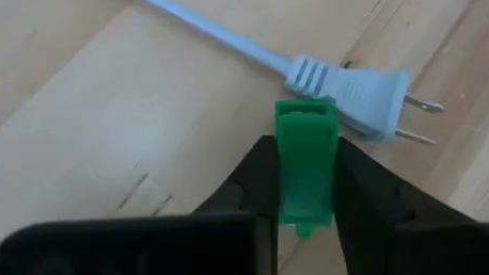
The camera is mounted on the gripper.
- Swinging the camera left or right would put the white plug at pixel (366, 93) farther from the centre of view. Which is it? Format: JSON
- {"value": "left"}
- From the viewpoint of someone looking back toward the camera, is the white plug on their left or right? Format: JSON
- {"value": "left"}
